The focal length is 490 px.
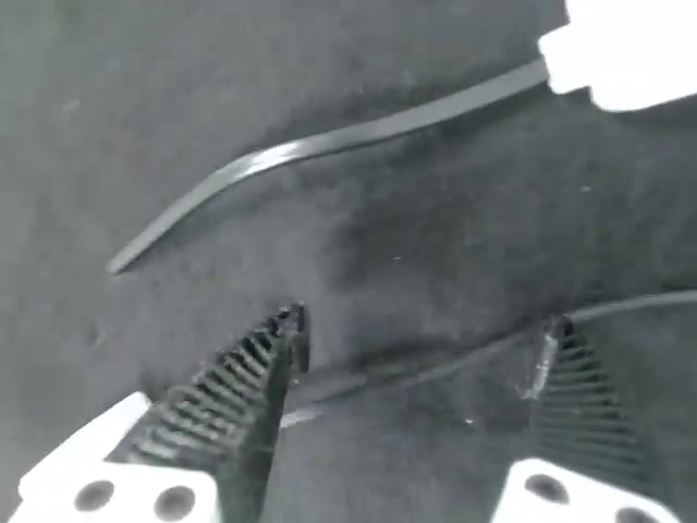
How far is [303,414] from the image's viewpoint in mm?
150

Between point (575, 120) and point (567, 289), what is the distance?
0.131 ft

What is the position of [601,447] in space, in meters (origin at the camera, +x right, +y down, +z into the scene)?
(0.043, 0.032, 0.081)

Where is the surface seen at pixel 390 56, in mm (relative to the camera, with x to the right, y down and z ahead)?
(11, -46, 115)

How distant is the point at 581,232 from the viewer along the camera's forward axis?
0.382 feet

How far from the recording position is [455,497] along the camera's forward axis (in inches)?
5.77

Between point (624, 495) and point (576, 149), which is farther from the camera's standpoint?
point (576, 149)

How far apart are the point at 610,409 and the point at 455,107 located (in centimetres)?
7.0

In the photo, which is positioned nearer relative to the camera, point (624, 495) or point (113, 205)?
point (624, 495)

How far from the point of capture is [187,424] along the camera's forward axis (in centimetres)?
8.8

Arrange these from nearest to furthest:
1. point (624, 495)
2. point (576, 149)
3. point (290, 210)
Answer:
1. point (624, 495)
2. point (576, 149)
3. point (290, 210)

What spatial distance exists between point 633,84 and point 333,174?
2.64 inches

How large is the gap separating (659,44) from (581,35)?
14 mm

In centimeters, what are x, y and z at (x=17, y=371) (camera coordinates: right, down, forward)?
(-11.3, 4.1, 17.3)

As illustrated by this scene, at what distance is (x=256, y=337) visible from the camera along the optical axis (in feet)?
0.371

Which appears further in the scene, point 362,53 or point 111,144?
point 111,144

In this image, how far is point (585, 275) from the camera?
0.391ft

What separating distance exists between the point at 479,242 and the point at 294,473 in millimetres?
94

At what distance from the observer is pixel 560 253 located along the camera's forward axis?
0.119 m

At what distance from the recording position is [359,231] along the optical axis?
129 mm

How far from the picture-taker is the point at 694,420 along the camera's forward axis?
4.83 inches

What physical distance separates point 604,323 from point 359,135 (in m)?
0.075

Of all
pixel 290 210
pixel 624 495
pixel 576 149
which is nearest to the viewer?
pixel 624 495
